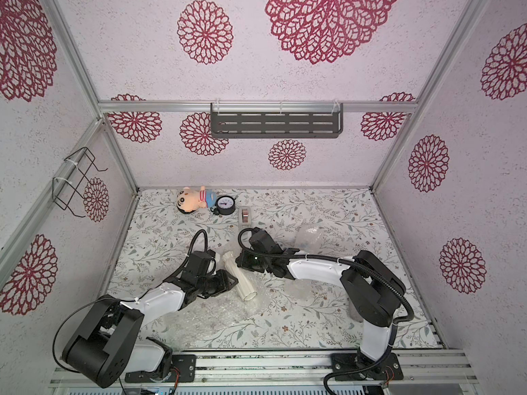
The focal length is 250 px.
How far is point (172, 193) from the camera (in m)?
1.228
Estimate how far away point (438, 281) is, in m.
0.886
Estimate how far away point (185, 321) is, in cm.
84.6
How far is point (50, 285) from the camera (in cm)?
74.0
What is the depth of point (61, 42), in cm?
76.4
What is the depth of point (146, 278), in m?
0.948
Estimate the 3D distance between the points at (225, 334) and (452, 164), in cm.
92.6
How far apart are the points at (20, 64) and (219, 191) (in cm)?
78.6
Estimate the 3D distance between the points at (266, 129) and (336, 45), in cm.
33.6
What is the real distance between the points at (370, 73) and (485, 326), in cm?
85.3
